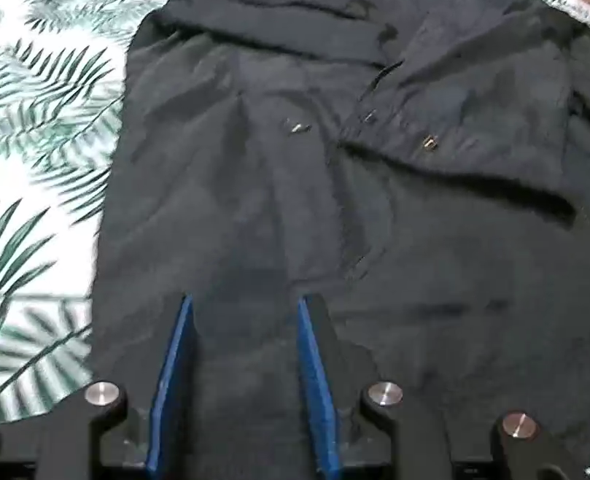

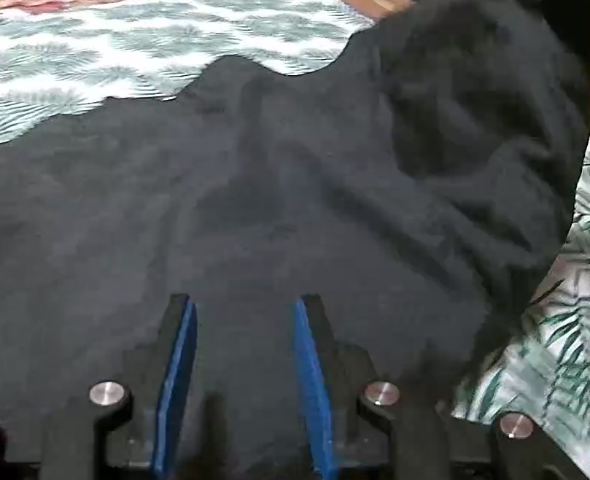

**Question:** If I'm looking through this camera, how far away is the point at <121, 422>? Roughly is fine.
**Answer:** 7 cm

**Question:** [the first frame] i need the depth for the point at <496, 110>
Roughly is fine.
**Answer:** 26 cm

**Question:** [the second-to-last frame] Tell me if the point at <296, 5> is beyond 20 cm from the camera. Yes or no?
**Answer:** yes

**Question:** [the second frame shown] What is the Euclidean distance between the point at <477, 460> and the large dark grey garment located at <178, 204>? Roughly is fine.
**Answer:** 21 cm

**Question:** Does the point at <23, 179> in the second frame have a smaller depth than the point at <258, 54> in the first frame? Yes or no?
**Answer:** yes

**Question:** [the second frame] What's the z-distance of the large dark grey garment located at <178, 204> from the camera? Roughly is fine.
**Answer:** 24 cm

